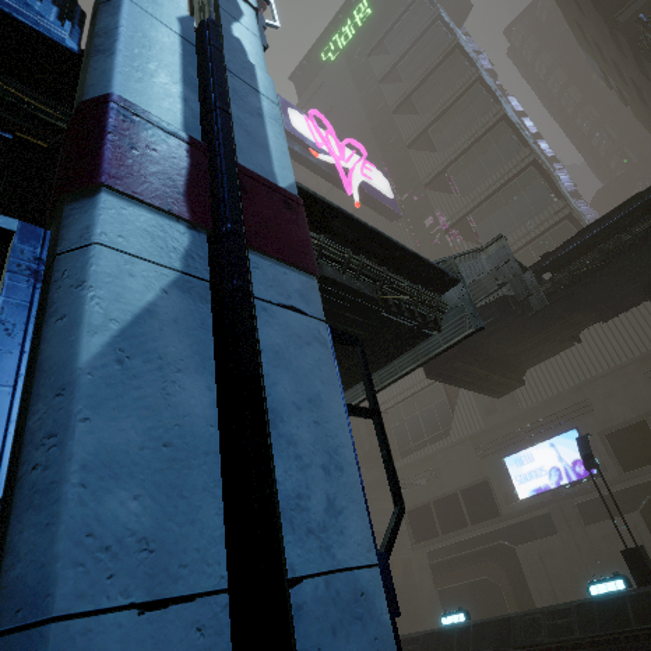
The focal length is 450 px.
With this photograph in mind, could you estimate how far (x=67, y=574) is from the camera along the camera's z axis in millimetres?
1897

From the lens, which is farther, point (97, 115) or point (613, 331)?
point (613, 331)

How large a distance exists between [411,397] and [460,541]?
11.6 metres

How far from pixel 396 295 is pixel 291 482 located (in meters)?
6.46

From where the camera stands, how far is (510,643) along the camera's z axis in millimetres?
13577

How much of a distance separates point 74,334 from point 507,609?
32.7 m

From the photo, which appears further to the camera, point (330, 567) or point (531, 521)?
point (531, 521)

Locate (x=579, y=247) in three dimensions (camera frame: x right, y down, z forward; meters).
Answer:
(8.60, -2.61, 14.54)

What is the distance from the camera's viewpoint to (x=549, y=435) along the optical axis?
27.5m

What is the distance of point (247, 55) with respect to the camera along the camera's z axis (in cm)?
622

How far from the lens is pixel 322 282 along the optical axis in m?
7.68

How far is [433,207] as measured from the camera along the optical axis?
40287 millimetres

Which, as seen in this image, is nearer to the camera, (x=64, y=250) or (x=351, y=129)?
(x=64, y=250)

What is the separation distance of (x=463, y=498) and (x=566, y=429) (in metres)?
8.96

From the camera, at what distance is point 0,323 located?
2.57 metres

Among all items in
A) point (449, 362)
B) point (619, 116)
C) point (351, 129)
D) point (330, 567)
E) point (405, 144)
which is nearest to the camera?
point (330, 567)

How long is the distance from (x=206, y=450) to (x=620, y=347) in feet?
97.5

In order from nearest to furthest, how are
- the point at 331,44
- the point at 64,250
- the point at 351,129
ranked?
1. the point at 64,250
2. the point at 351,129
3. the point at 331,44

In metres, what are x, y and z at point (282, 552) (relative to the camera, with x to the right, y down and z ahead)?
(-0.24, 1.32, 2.58)

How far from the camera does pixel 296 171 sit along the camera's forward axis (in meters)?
69.7

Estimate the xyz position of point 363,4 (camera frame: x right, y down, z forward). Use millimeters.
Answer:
(5192, -41268, 58483)

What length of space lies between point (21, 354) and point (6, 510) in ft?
2.68

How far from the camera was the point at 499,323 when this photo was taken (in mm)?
16293
